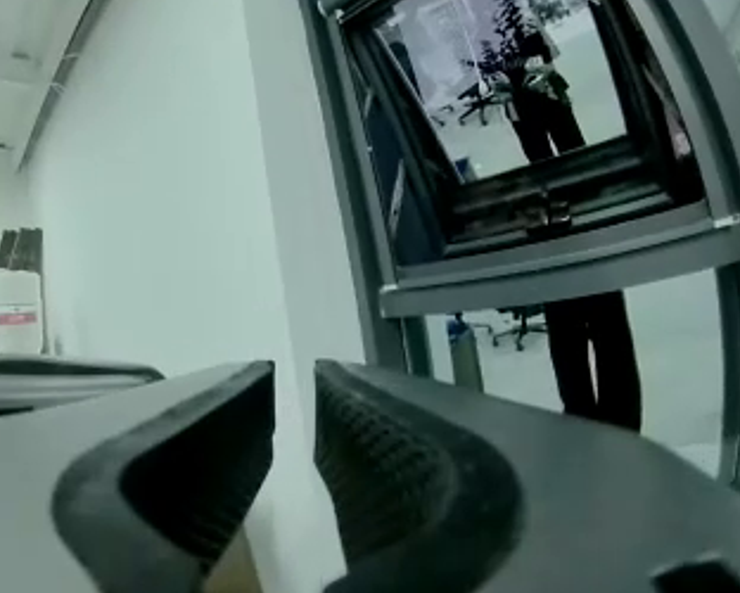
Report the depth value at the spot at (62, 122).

~162.7 cm

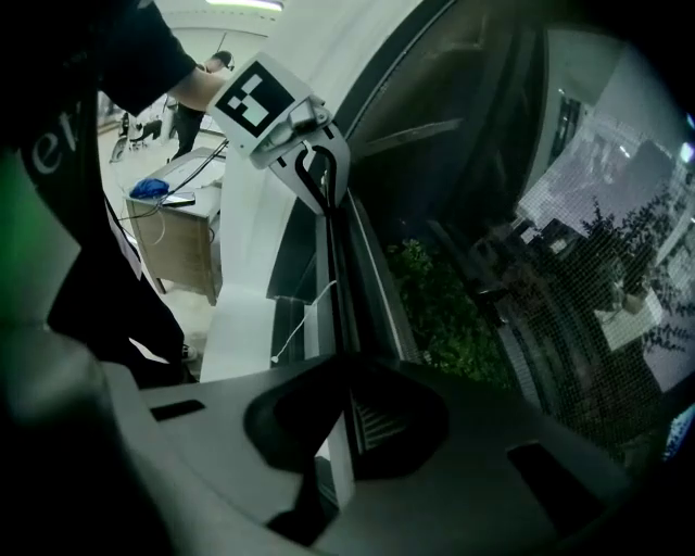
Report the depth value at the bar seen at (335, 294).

~14.3 cm

